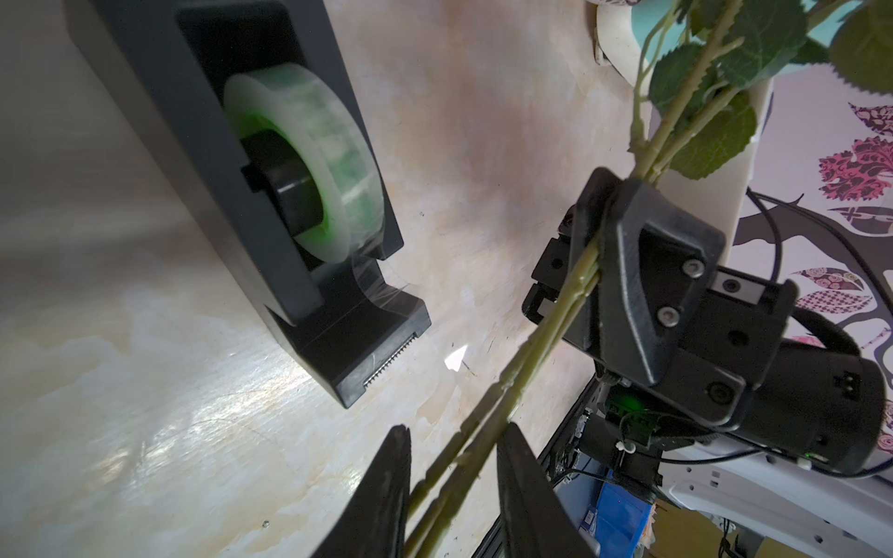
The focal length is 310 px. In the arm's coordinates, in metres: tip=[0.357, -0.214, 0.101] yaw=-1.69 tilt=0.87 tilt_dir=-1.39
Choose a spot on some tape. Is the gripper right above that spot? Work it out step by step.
Tape: at (280, 99)
Going straight down, the gripper lands at: (449, 444)
Gap right in the image: about -0.029 m
Gap up in the image: about 0.089 m
Image right, in the arm's axes = (cos(yaw), sin(yaw)) = (cos(-1.69), sin(-1.69)) = (-0.119, -0.993)
Image up, in the arm's axes = (-sin(yaw), cos(yaw)) = (0.993, -0.119)
Move = gap right * image right + gap up * image up = -0.029 * (-0.119, -0.993) + 0.089 * (0.993, -0.119) = (0.092, 0.018) m
New position = tip + move = (0.357, -0.214) + (0.092, 0.018) = (0.449, -0.196) m
Length of the move = sqrt(0.092^2 + 0.018^2) = 0.094 m
Lined up (within 0.02 m)? 0.094 >= 0.02, so no
